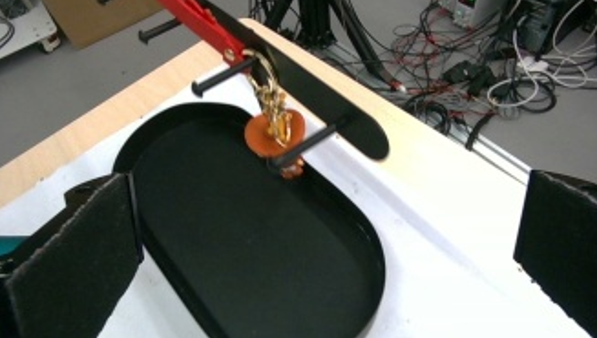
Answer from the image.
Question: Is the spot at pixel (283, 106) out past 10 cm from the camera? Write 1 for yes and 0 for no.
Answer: 1

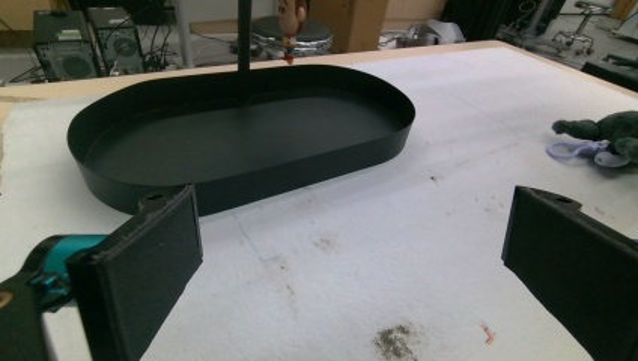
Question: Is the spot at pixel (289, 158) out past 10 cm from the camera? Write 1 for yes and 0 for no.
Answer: 1

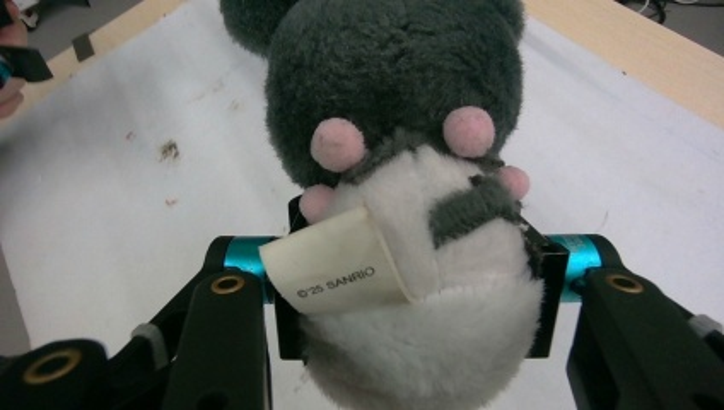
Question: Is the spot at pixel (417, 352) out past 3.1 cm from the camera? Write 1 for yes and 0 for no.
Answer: 1

